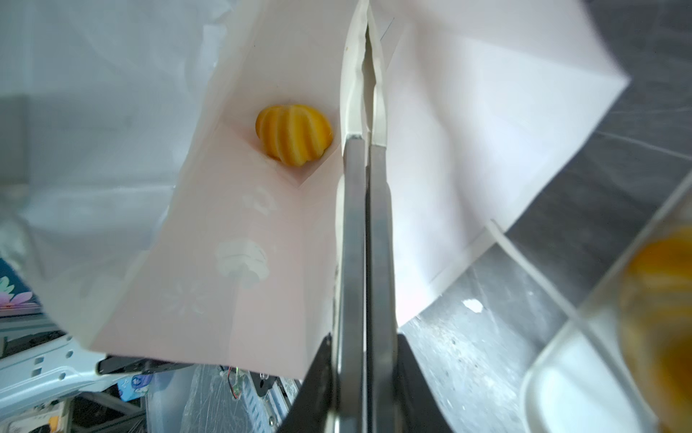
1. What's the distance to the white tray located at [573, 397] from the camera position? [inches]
5.4
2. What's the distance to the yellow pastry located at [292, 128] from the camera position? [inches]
10.9
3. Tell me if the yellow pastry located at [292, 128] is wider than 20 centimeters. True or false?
False.
